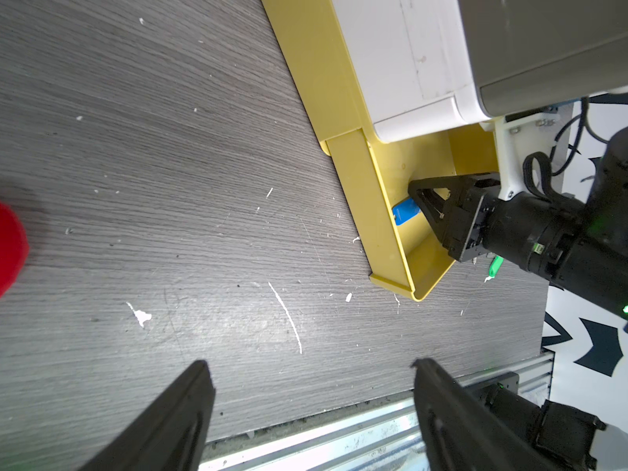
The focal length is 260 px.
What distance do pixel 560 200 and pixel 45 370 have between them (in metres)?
0.378

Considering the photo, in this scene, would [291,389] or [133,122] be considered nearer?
[133,122]

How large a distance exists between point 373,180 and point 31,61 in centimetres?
23.3

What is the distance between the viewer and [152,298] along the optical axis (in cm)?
18.8

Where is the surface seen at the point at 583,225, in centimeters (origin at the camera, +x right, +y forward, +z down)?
(18.9, 18.8, -0.6)

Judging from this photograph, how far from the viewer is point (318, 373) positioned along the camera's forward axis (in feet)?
0.910

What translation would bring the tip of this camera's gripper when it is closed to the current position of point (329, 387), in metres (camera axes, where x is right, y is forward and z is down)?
(0.018, 0.191, 0.105)

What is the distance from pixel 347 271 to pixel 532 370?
59.1 centimetres

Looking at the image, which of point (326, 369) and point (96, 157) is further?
point (326, 369)

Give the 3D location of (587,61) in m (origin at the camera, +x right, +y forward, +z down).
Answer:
(0.108, 0.103, -0.065)

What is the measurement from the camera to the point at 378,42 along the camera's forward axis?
159 mm

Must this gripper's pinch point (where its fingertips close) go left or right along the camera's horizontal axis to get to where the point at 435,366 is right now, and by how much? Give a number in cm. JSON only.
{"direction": "right", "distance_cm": 4.1}

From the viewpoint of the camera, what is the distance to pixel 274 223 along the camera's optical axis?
0.770 ft

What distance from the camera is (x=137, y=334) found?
0.609 feet

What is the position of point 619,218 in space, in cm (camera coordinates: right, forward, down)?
(17.8, 15.7, -1.0)

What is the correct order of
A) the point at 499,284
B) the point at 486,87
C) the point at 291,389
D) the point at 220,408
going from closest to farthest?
the point at 486,87, the point at 220,408, the point at 291,389, the point at 499,284

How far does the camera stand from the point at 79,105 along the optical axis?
15.6 cm

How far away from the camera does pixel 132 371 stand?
186 millimetres

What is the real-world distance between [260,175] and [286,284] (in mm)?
96

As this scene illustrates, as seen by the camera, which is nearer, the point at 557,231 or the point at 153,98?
the point at 153,98

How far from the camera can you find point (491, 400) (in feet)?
1.529

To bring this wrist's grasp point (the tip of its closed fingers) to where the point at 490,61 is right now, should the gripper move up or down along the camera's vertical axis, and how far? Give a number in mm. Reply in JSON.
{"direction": "up", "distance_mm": 126}

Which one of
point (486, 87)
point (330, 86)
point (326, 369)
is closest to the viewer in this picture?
point (486, 87)

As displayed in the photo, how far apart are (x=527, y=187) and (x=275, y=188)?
21.8 centimetres

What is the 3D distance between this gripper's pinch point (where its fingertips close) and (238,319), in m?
0.144

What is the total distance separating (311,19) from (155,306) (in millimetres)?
225

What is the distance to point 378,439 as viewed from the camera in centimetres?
33.4
